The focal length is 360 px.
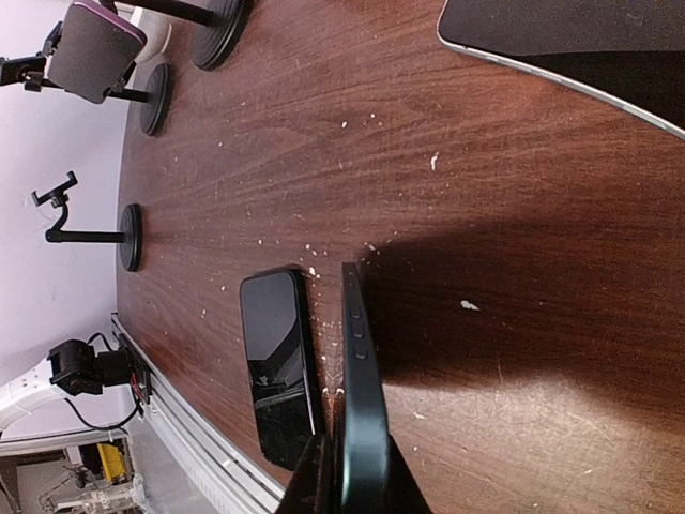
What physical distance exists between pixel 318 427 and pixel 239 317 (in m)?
0.118

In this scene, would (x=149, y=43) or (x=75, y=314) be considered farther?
(x=75, y=314)

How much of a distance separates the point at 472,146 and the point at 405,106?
45 mm

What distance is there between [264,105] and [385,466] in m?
0.264

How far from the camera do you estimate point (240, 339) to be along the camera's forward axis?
0.288 metres

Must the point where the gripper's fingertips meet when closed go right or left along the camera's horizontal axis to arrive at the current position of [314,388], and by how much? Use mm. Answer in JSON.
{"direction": "left", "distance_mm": 23}

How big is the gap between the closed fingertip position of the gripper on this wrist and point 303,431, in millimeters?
146

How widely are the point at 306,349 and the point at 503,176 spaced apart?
0.501 ft

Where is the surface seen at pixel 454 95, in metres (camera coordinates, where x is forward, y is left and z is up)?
(0.157, -0.051, 0.075)

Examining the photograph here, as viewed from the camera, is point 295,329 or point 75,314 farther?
point 75,314

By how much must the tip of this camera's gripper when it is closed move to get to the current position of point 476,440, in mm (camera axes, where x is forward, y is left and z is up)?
(56, -59, -33)

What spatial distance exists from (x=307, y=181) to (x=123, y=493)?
0.889m

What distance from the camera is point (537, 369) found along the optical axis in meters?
0.131

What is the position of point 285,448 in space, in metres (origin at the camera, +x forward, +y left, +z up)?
(0.234, 0.045, -0.140)

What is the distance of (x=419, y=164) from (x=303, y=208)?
8.7cm

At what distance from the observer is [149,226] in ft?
1.547

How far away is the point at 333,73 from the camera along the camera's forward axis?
0.212 m

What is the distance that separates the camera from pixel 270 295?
24.5 centimetres

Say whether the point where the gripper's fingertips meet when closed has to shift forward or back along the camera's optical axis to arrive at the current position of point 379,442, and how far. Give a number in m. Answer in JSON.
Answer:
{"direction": "back", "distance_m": 0.023}

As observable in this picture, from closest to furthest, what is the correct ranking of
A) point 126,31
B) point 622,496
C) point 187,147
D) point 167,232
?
point 622,496, point 126,31, point 187,147, point 167,232

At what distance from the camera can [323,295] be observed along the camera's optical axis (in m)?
0.218

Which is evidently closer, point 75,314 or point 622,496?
point 622,496

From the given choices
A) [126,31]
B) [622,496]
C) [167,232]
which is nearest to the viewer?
[622,496]

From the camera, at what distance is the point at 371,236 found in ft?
0.631

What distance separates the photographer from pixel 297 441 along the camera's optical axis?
8.87 inches

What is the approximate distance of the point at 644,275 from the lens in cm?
10.2

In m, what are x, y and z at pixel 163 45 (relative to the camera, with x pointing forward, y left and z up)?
(0.469, 0.299, 0.338)
